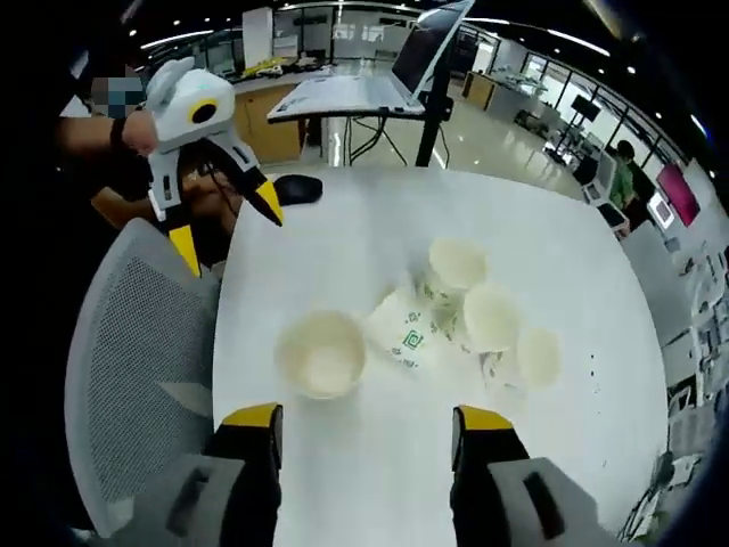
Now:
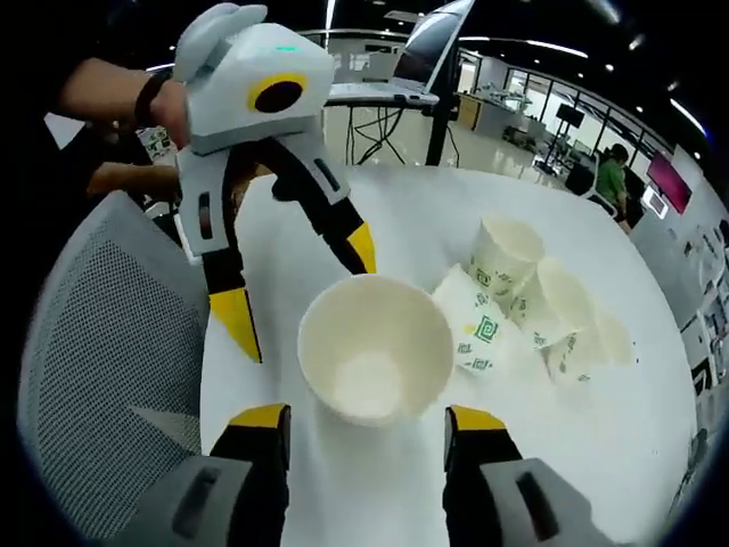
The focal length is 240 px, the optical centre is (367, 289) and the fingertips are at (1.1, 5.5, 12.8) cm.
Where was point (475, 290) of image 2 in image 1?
[409, 309]
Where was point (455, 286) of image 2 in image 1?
[391, 306]
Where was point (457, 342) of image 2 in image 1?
[389, 346]
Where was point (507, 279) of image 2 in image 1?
[447, 297]
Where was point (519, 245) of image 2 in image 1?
[459, 273]
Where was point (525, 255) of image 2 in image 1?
[462, 282]
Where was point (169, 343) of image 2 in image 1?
[186, 331]
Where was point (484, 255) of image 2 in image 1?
[429, 275]
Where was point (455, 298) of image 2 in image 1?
[389, 315]
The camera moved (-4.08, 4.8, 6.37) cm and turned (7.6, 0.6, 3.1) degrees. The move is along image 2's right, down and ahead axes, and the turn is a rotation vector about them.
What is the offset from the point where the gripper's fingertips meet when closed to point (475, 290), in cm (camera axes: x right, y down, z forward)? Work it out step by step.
Same point in image 1: (409, 309)
Lens distortion: too large to triangulate
Estimated depth ≈ 16.8 cm
Right of the camera ≈ 8.2 cm
Down from the camera ≈ 0.0 cm
Offset = (right, down, depth) − fingertips = (8.2, 0.0, 16.8) − (1.1, 5.5, 12.8) = (7.1, -5.5, 4.0) cm
Would the fingertips close on that exact spot? no
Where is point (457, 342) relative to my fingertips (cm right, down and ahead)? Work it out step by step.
Same point in image 1: (389, 346)
Lens distortion: small
Corrected for the turn = (389, 346) rotated by (-7.6, -0.6, -3.1) degrees = (391, 380)
Disparity in x = 391 − 457 = -66 px
Pixels from centre = 391 − 367 = 24 px
Depth = (focal length × move right − pixels from centre × move ahead) ÷ disparity = (240 × (-4.08) − 24 × 6.37) ÷ (-66) = (-979.2 − 152.88) ÷ (-66) = -1132.08 ÷ (-66) = 17.2 cm
Right of the camera ≈ 6.9 cm
Down from the camera ≈ 4.0 cm
Offset = (right, down, depth) − fingertips = (6.9, 4.0, 17.2) − (1.1, 5.5, 12.8) = (5.8, -1.5, 4.4) cm
Would the fingertips close on that exact spot? no
